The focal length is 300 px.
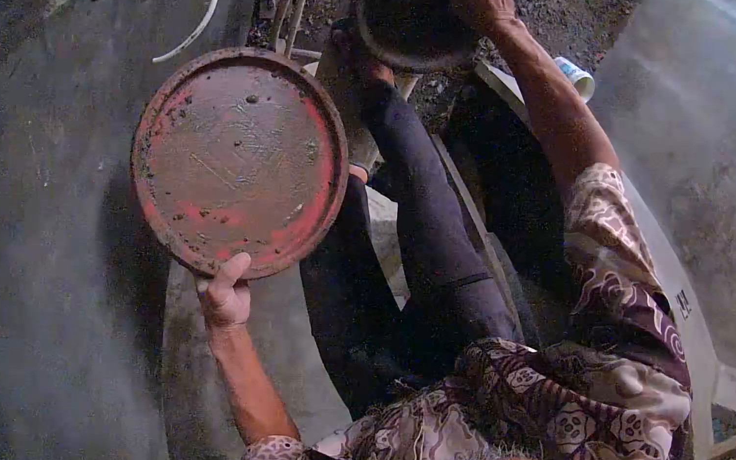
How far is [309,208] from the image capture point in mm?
422

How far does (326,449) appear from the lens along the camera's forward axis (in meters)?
0.242

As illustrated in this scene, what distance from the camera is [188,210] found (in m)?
0.311

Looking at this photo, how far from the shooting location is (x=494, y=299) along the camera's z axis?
40.3cm

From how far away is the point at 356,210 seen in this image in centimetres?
52.7

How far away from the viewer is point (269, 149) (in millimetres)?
379

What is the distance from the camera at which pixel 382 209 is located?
1.618ft
